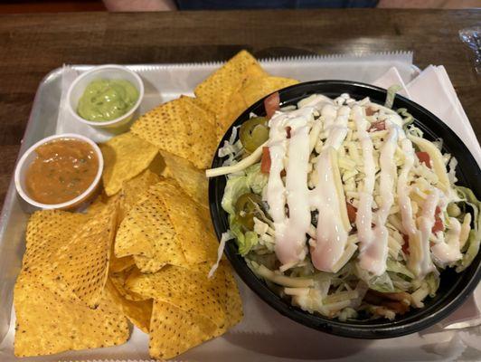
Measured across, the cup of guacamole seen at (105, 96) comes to 6.4 cm.
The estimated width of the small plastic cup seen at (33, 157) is 6.6 cm.
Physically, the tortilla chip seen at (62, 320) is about 7.8 cm in length.
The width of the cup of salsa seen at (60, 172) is 6.9 cm.
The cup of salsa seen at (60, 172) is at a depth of 45.8 cm.
